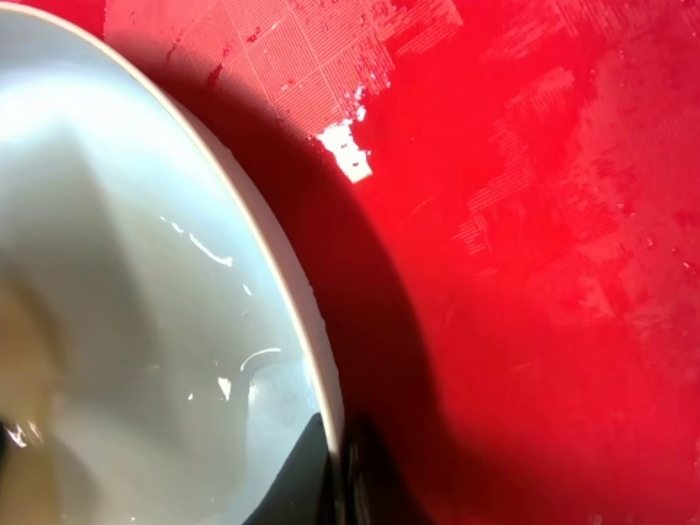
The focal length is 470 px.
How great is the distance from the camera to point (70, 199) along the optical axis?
0.13 m

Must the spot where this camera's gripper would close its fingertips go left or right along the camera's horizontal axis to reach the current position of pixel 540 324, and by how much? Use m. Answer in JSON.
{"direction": "right", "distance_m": 0.034}

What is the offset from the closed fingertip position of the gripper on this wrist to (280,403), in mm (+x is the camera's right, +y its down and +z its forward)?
(-14, -3, 11)

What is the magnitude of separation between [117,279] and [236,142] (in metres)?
0.05

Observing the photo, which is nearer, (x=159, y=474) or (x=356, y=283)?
(x=356, y=283)

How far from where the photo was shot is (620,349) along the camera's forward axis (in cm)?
7.5

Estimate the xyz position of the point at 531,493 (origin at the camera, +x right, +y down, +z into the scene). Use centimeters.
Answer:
(3.3, 4.2, 8.5)

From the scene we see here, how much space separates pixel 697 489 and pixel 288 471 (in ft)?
0.21

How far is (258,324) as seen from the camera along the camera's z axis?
0.10 meters

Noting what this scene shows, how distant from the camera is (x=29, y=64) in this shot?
120mm

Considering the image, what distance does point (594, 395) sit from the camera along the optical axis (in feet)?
0.26

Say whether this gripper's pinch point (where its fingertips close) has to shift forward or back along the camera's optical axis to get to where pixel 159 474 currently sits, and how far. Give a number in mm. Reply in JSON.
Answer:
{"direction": "forward", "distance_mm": 34}

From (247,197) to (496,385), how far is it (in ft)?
0.19

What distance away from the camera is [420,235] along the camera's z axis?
0.09 m

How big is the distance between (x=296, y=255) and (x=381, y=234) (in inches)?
0.74

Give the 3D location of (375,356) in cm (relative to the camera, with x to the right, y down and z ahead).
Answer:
(0.5, 1.9, 9.4)

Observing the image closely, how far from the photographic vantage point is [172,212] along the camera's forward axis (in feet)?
0.36

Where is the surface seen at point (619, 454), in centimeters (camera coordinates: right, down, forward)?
(4.4, 3.2, 7.8)

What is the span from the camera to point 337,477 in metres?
0.07

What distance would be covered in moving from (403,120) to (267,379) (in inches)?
2.49

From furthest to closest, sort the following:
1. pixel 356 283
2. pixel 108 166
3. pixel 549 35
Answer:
pixel 108 166 → pixel 356 283 → pixel 549 35

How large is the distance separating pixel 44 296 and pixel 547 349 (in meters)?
0.14

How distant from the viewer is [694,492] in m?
0.07

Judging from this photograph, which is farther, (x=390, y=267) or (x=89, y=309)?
(x=89, y=309)

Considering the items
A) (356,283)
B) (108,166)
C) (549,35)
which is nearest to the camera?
(549,35)

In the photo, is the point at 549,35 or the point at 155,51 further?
the point at 155,51

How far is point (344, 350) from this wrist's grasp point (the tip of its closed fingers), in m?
0.02
